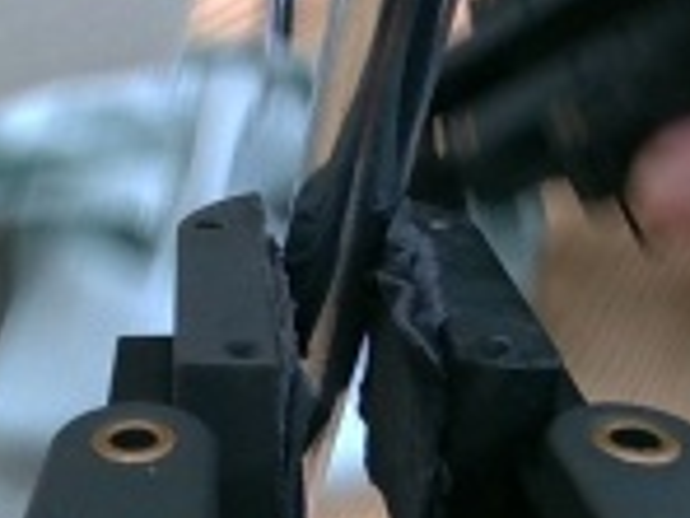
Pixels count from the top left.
the surface at [468, 165] camera depth = 20 cm
which farther the surface at [39, 338] or the surface at [421, 319] = the surface at [39, 338]
sensor-to-surface at [617, 338] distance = 25 cm
the surface at [505, 198] camera range = 20 cm
range the surface at [39, 338] to the surface at [505, 198] = 10 cm
distance camera to the surface at [487, 361] = 8 cm
range to the surface at [328, 324] = 10 cm
distance from the surface at [617, 338] to the surface at [421, 319] = 18 cm
